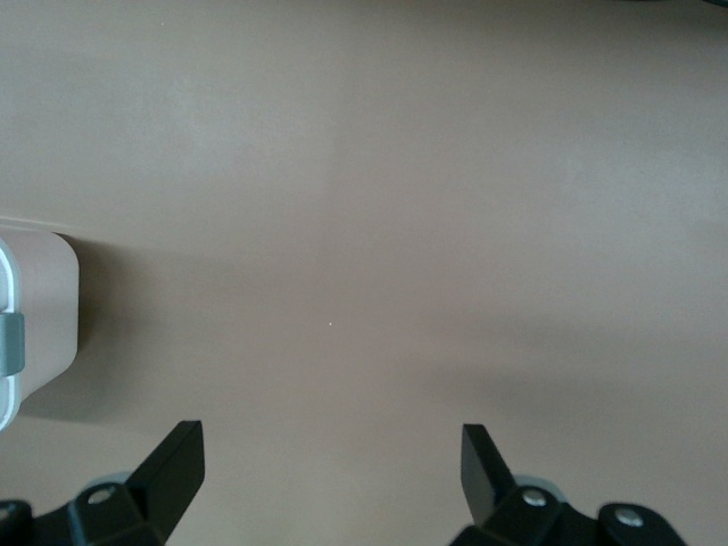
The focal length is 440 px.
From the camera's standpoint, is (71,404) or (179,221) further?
(71,404)

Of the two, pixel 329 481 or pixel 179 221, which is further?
pixel 329 481

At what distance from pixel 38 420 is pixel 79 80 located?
0.459 meters

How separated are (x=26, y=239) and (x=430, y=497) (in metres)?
0.595

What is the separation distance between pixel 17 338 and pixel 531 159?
59.7cm

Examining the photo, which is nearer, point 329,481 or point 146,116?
point 146,116

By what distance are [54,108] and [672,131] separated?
0.758m

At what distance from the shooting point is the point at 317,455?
0.606 metres

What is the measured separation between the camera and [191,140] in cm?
54.1

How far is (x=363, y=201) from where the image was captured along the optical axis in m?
0.550

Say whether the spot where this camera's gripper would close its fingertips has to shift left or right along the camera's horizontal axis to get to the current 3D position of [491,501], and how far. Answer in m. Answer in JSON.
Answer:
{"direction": "right", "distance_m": 0.044}

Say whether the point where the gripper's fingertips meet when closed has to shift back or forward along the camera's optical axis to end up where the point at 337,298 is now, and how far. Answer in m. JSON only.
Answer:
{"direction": "forward", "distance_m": 0.406}

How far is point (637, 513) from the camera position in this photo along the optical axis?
0.314 ft

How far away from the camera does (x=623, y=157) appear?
0.535m

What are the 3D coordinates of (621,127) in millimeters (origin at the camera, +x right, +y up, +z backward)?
(309, 178, -529)

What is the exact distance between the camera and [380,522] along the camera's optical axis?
24.43 inches

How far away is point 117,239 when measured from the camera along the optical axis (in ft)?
1.848

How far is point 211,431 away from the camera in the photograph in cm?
60.4

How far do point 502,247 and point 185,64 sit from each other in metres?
0.448

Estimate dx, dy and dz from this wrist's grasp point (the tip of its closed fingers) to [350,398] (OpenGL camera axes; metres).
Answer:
(-0.011, -0.107, -0.428)

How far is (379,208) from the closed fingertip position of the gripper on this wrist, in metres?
0.413

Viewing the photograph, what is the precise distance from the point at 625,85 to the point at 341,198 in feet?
1.199

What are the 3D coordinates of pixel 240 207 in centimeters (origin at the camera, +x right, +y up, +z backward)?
(-15.9, 8.5, -55.4)

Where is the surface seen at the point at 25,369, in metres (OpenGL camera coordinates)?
(-0.364, -0.101, -0.465)

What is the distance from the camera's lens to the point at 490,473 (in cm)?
11.7
